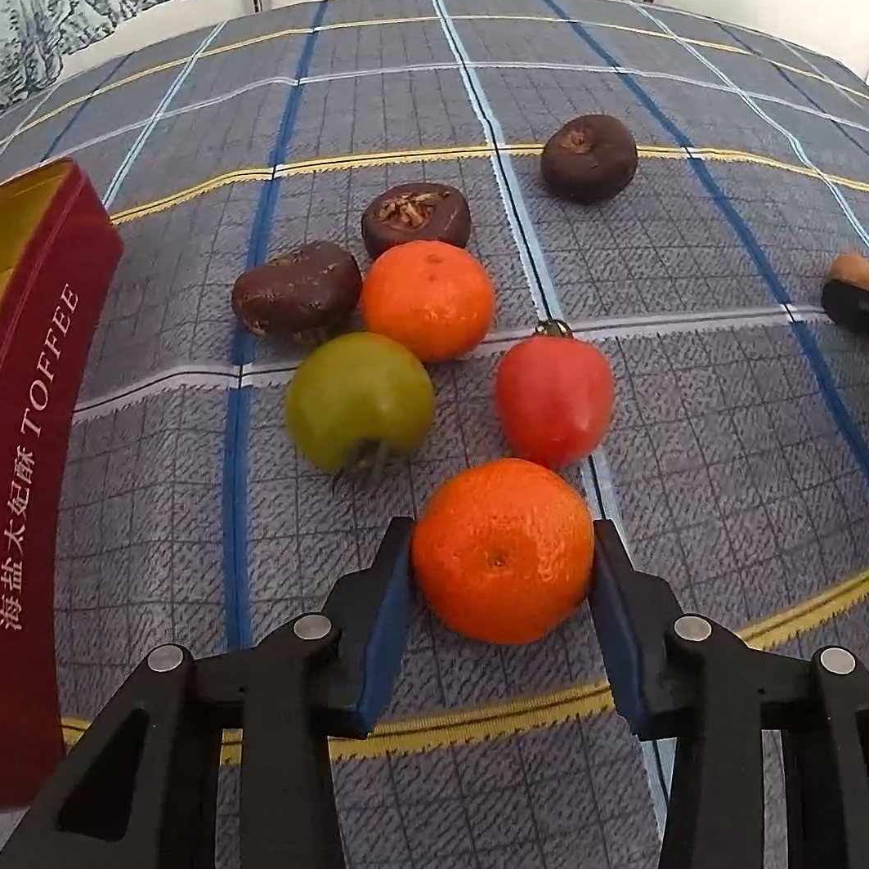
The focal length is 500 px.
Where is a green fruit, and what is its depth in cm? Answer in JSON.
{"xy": [359, 402], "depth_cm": 11.2}
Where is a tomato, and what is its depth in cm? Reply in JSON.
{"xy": [554, 391], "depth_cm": 12.2}
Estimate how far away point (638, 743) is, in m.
0.104
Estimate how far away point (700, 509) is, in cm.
13.7
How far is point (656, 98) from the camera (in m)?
0.263
